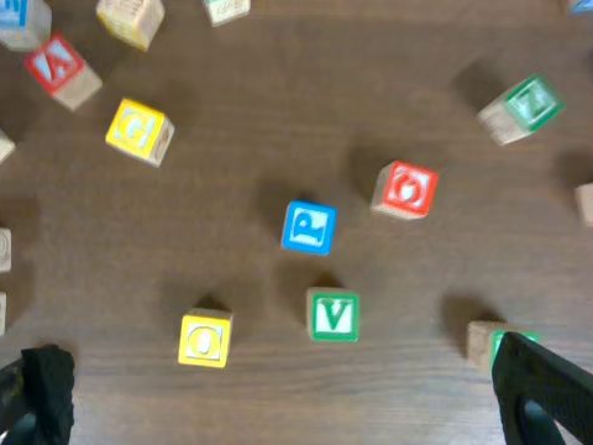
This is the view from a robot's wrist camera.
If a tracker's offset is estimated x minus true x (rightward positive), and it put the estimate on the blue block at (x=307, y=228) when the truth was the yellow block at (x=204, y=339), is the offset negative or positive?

positive

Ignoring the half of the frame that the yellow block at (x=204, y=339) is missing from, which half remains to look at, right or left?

left

